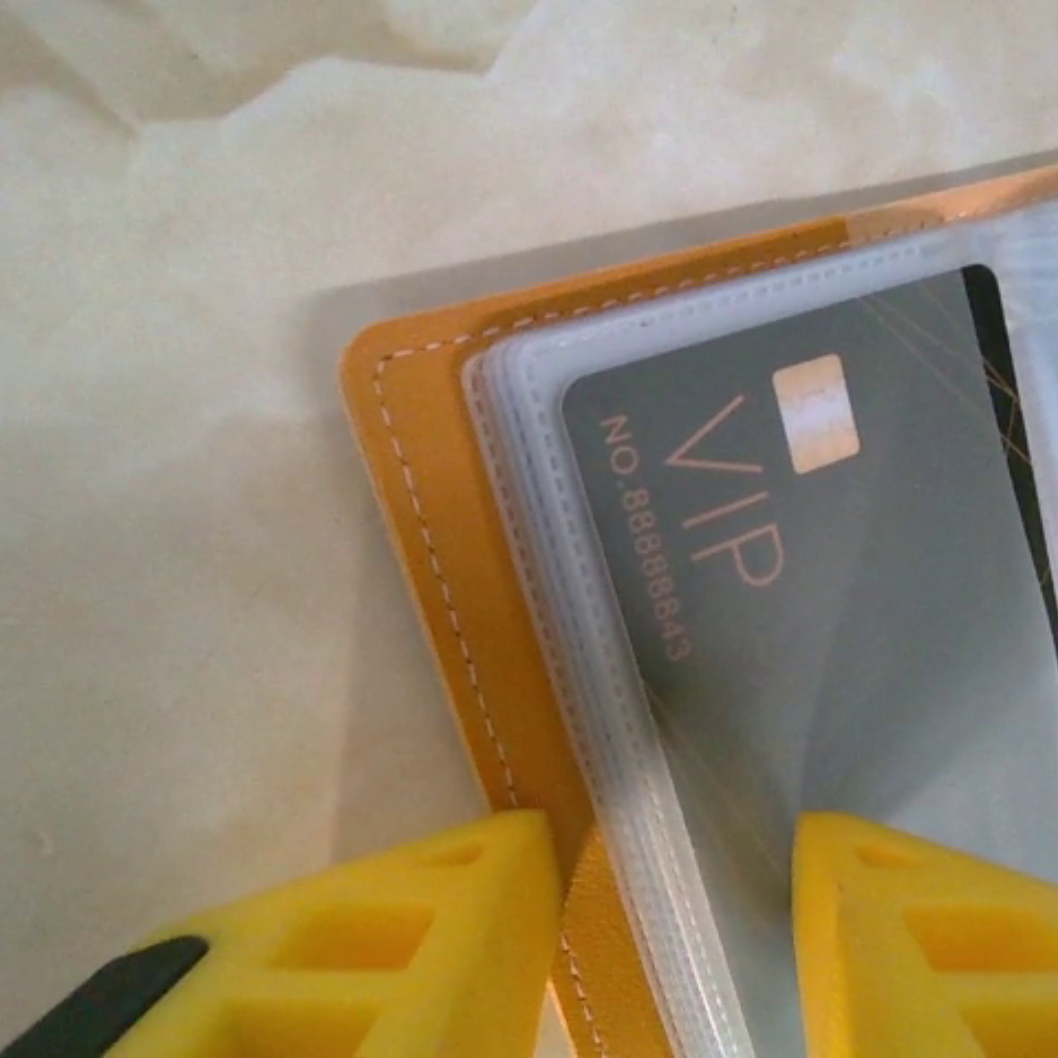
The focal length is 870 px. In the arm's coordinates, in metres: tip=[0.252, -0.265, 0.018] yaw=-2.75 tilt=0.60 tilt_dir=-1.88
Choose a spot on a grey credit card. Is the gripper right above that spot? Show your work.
Grey credit card: at (851, 662)
Where the gripper would land: (667, 852)
Offset right in the picture ≈ 0.019 m
Offset up in the picture ≈ 0.020 m
Picture right, in the arm's axes = (cos(yaw), sin(yaw)) = (cos(-2.75), sin(-2.75)) = (-0.924, -0.382)
Picture up, in the arm's axes = (-sin(yaw), cos(yaw)) = (0.382, -0.924)
Move = offset right × picture right + offset up × picture up = 0.019 × (-0.924, -0.382) + 0.020 × (0.382, -0.924) = (-0.010, -0.026) m
Target = tip + move = (0.252, -0.265) + (-0.010, -0.026) = (0.242, -0.291) m
Length of the move = √((-0.010)² + (-0.026)²) = 0.028 m
Lined up (within 0.02 m)? 0.028 ≥ 0.02, so no
